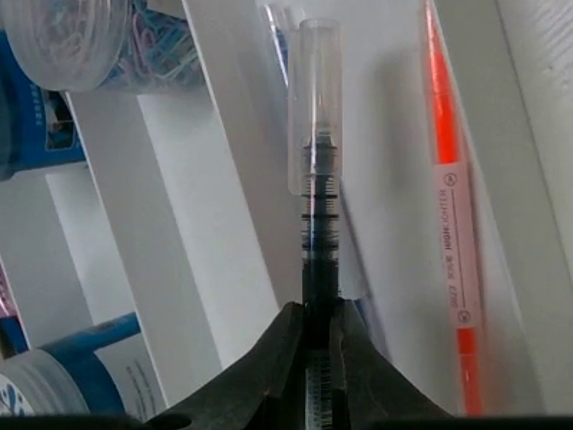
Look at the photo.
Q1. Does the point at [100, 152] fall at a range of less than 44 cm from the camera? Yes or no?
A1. yes

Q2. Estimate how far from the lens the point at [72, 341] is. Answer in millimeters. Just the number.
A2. 258

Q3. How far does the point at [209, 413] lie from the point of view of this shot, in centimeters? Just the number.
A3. 7.8

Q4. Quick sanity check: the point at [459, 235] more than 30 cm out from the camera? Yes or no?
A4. no

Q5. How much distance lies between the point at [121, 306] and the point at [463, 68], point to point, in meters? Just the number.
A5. 0.231

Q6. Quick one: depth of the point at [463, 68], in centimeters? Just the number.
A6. 12.5

